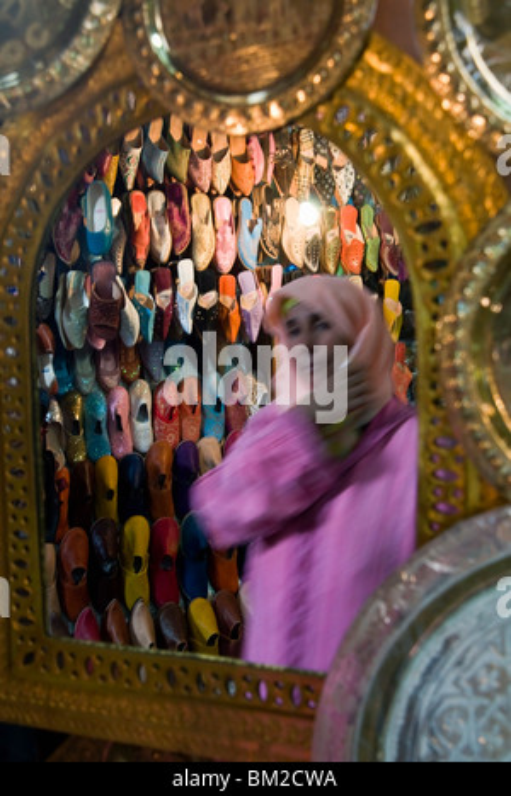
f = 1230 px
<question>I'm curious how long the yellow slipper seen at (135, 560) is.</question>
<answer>25 cm</answer>
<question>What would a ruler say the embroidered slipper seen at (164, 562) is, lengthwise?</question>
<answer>25 cm</answer>
